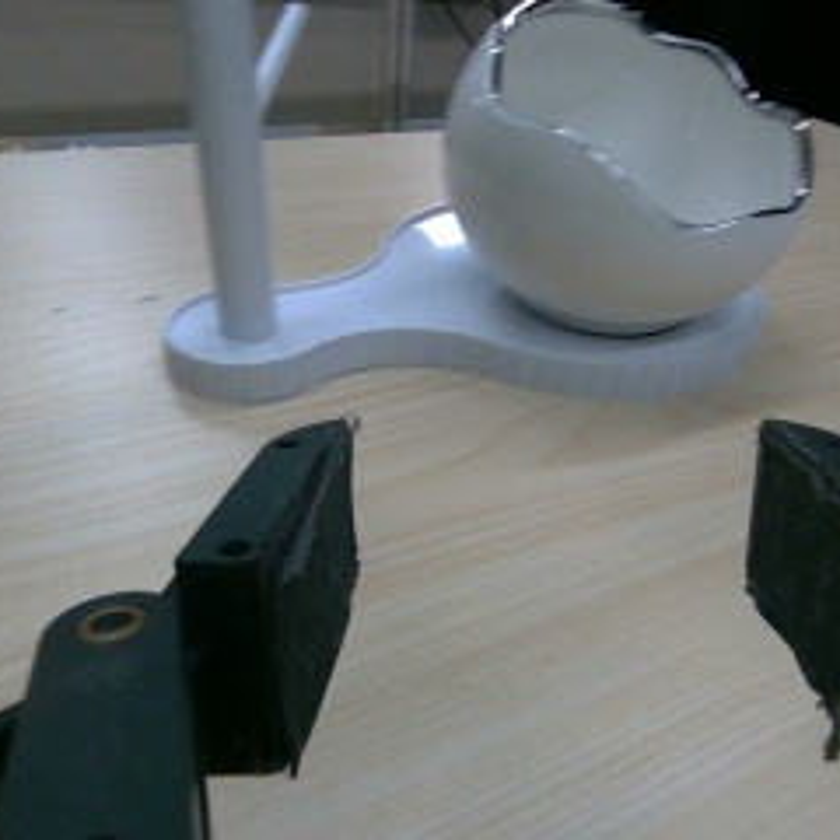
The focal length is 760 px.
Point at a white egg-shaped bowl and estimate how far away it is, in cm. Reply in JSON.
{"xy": [593, 218], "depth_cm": 23.7}
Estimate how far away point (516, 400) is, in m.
0.27
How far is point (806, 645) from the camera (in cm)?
8.8
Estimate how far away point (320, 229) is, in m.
0.38
